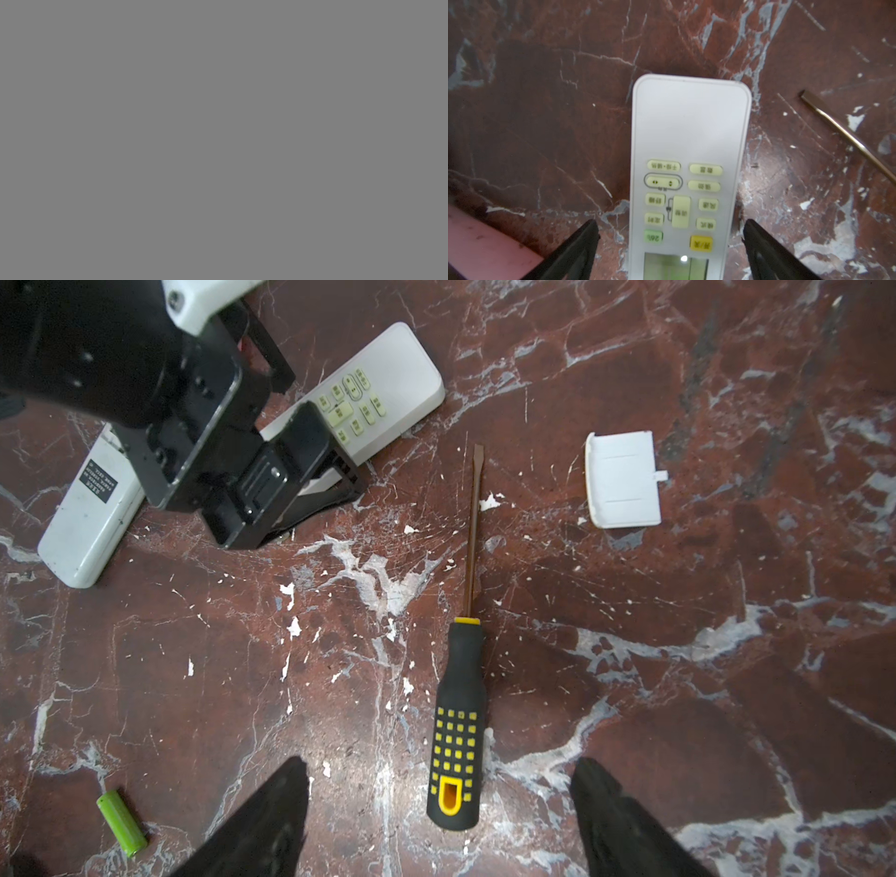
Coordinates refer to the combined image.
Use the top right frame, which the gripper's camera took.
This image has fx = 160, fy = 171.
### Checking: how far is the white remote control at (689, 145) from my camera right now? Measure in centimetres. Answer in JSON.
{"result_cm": 7.8}

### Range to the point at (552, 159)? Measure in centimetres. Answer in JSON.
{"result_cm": 9.8}

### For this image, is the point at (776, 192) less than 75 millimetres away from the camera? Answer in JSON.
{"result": false}

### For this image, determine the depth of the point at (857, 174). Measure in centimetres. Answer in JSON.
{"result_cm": 9.2}

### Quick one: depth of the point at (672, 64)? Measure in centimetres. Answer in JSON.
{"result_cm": 8.5}

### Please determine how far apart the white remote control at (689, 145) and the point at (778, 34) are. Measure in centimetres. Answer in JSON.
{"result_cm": 7.0}

